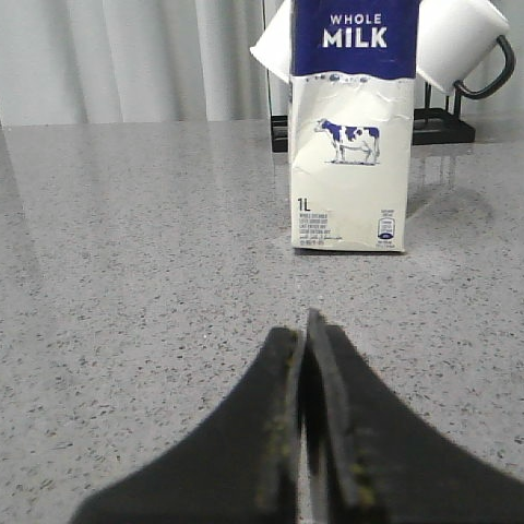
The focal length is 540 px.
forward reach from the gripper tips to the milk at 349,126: 8.6 inches.
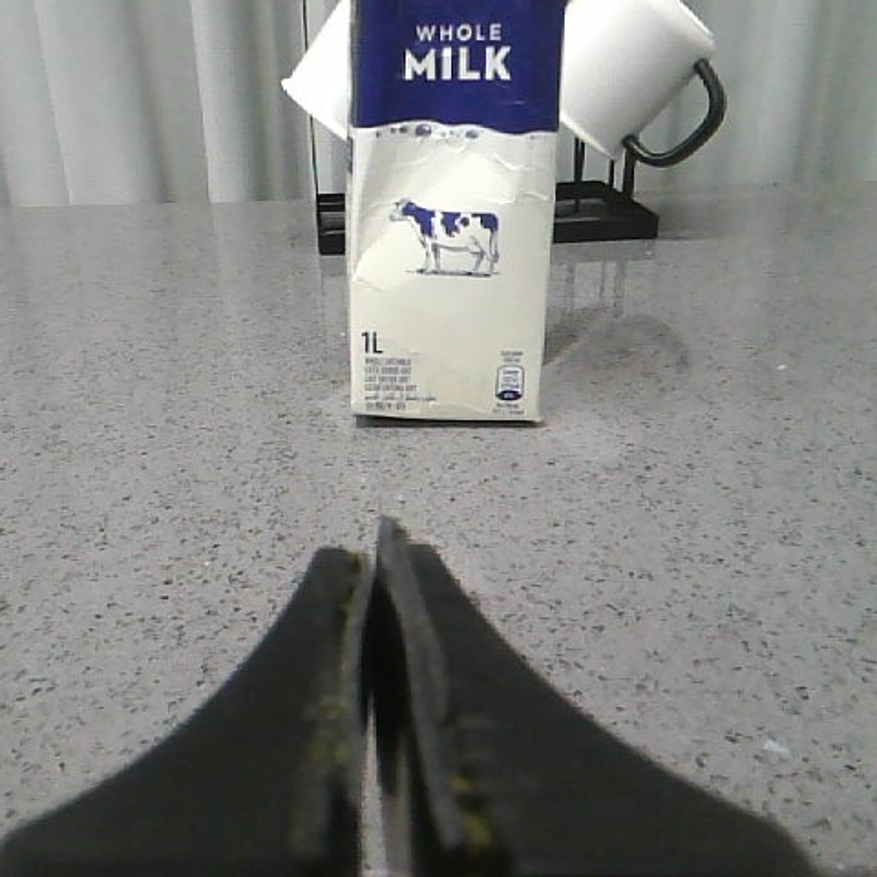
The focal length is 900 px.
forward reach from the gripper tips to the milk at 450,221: 8.6 inches.
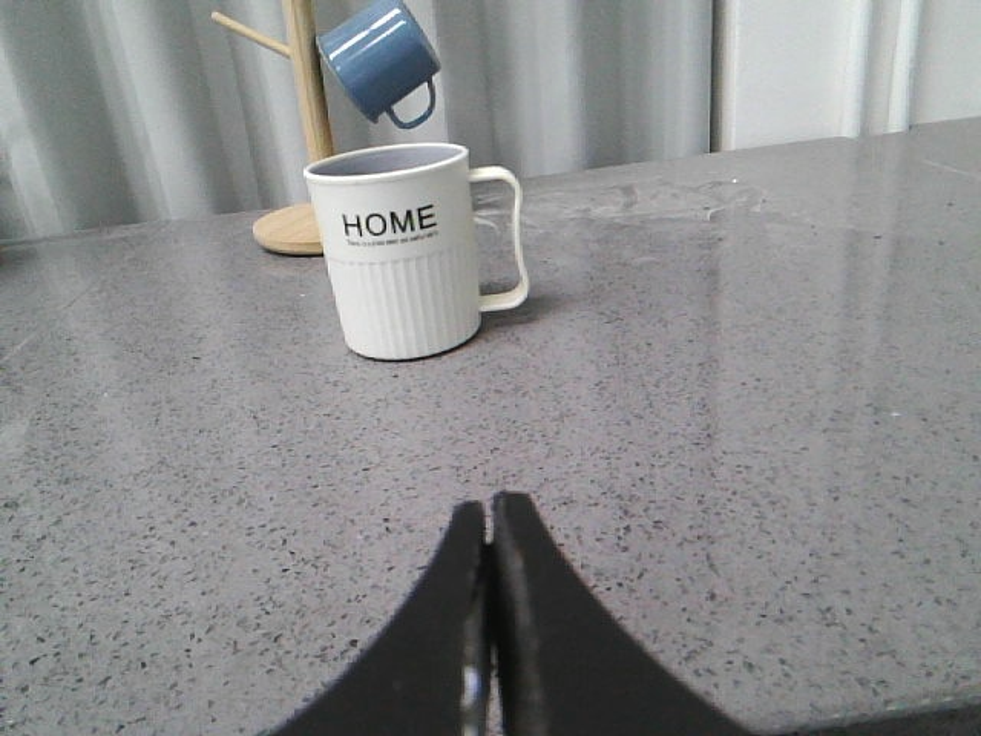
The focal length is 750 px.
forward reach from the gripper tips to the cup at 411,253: 9.9 inches.
